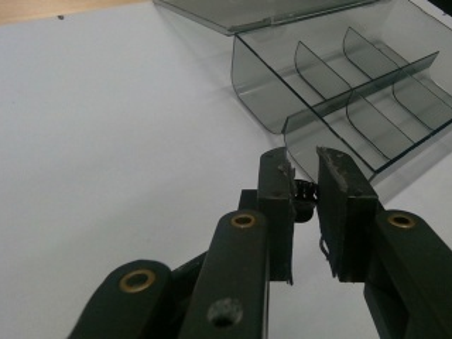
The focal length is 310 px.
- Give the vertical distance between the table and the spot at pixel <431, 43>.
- The spot at pixel <431, 43> is 29 mm above the table.
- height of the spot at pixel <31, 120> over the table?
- Measured up from the table, the spot at pixel <31, 120> is at 0 mm.
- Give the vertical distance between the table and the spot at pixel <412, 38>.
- Relative to the table, the height of the spot at pixel <412, 38> is 23 mm.
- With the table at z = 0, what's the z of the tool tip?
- The tool tip's height over the table is 67 mm.
